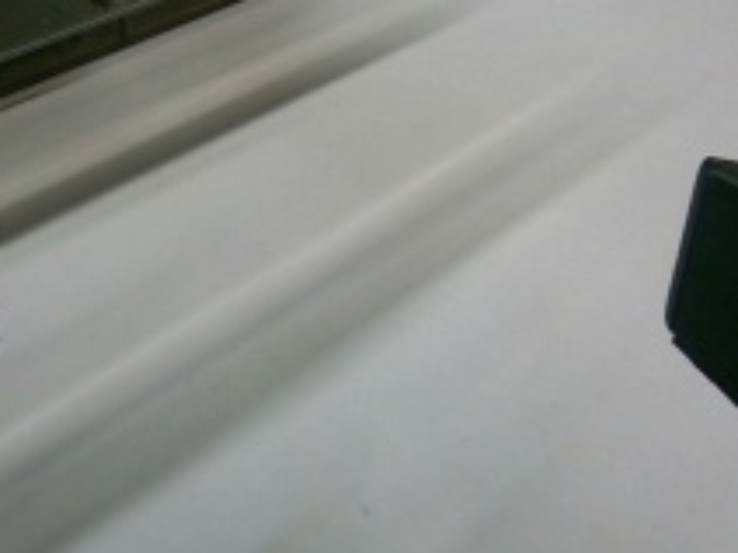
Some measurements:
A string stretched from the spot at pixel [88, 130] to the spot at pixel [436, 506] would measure 0.137 m.
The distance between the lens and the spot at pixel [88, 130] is 0.205 m.
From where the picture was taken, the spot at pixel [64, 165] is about 0.195 m away.
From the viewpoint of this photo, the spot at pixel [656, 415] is 0.172 m away.
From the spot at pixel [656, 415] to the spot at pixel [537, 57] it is 0.132 m.
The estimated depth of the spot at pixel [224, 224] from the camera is 0.189 m.
